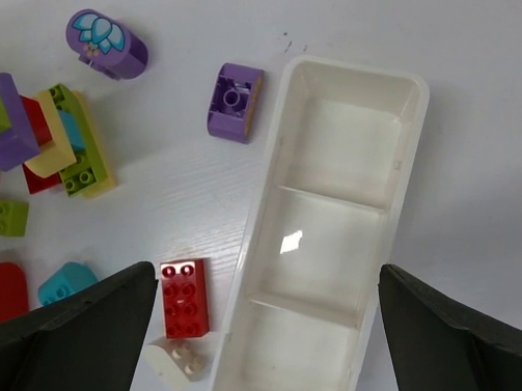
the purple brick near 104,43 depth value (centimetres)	33.6
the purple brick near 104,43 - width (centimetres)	4.3
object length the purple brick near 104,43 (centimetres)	7.0
